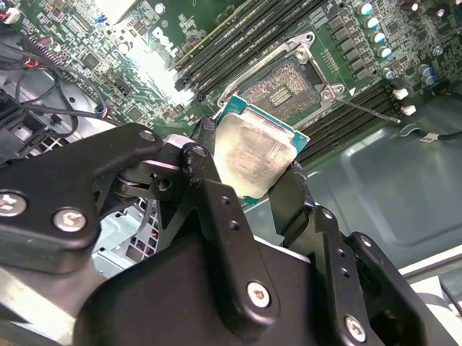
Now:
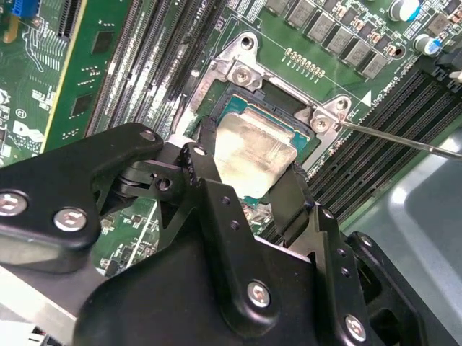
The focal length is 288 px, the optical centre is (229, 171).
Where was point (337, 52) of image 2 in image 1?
[348, 60]
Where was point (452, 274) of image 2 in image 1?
[364, 187]
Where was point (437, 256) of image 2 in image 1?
[359, 180]
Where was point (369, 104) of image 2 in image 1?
[352, 95]
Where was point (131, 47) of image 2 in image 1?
[251, 15]
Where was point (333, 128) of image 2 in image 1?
[331, 100]
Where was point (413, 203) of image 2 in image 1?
[354, 158]
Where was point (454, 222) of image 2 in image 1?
[372, 166]
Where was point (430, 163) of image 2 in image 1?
[369, 139]
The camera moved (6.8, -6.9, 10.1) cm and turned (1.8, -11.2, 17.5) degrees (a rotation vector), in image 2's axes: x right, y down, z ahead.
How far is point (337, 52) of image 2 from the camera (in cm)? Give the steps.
In image 1: (348, 60)
Lens distortion: small
Corrected for the turn = (348, 60) rotated by (-1.8, 11.2, -17.5) degrees = (375, 18)
Shift in x = 375 − 337 = 38 px
Pixels from centre = 375 − 229 = 146 px
Depth = (focal length × move right − pixels from centre × move ahead) / shift = (288 × 6.8 − 146 × 10.1) / 38 = (1958.4 − 1474.6) / 38 = 483.8 / 38 = 12.7 cm
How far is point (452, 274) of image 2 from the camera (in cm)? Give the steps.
In image 1: (364, 187)
Lens distortion: small
Corrected for the turn = (364, 187) rotated by (-1.8, 11.2, -17.5) degrees = (440, 143)
Shift in y = 143 − 274 = -131 px
Pixels from centre = 143 − 171 = -28 px
Depth = (focal length × move down − pixels from centre × move ahead) / shift = (288 × (-6.9) − (-28) × 10.1) / (-131) = (-1987.2 − (-282.8)) / (-131) = -1704.4 / (-131) = 13.0 cm
